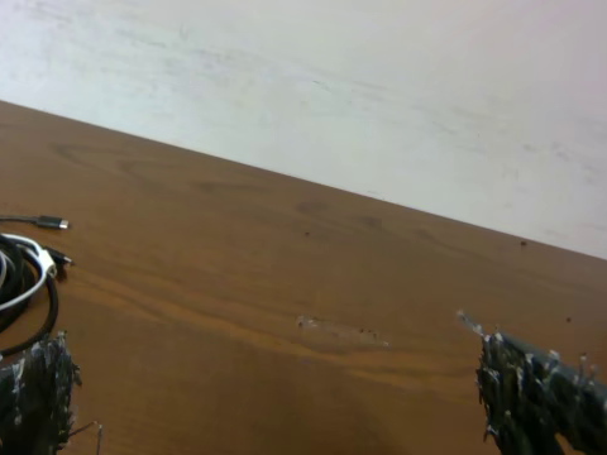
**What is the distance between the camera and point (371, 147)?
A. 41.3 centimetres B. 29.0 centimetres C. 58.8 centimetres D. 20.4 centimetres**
C

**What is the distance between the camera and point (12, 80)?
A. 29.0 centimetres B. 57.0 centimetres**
B

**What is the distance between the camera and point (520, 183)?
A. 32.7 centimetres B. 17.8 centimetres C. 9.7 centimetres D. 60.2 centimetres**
D

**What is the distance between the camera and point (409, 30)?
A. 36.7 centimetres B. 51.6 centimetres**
B

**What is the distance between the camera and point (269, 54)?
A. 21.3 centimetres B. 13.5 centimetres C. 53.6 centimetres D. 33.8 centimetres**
C

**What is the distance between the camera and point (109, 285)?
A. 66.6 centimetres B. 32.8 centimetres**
B

